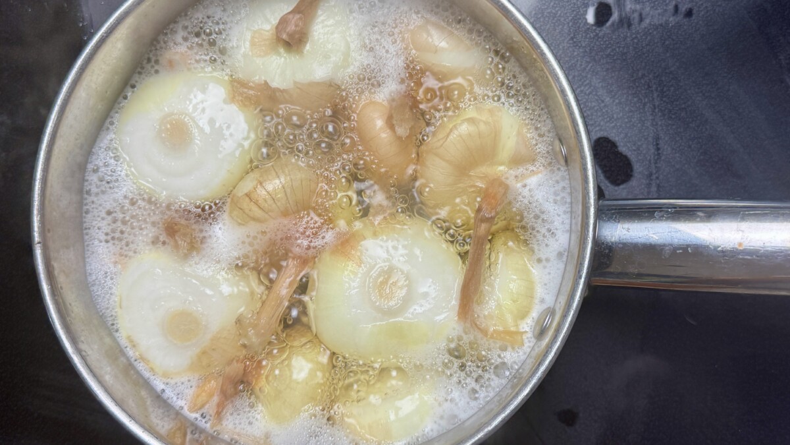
The Euclidean distance from the onion neck at (478, 261) to the peeled onion at (386, 291) measures 34 mm.
The estimated depth of the onion neck at (478, 261) from the camera is 244 mm.
Looking through the camera, the peeled onion at (386, 291) is about 242 mm away.
